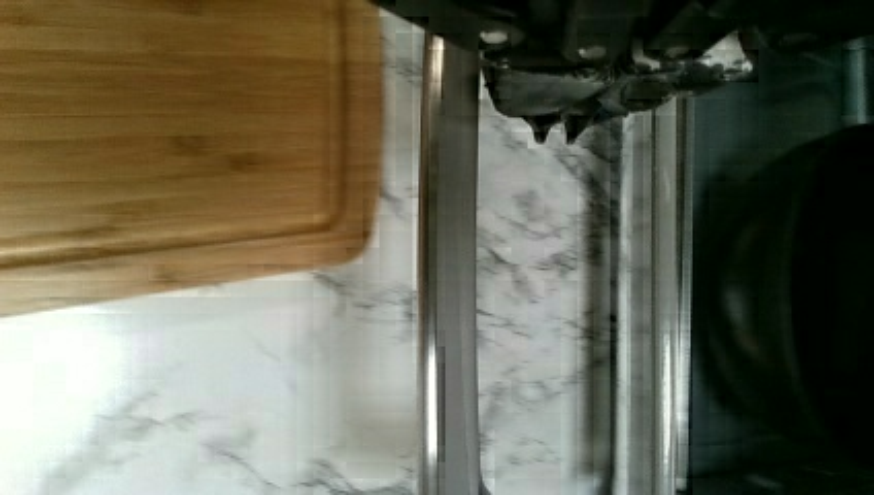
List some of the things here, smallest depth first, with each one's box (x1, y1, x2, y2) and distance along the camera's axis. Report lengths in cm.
1. wooden cutting board: [0, 0, 381, 314]; 21.8 cm
2. black pan: [695, 126, 874, 466]; 27.3 cm

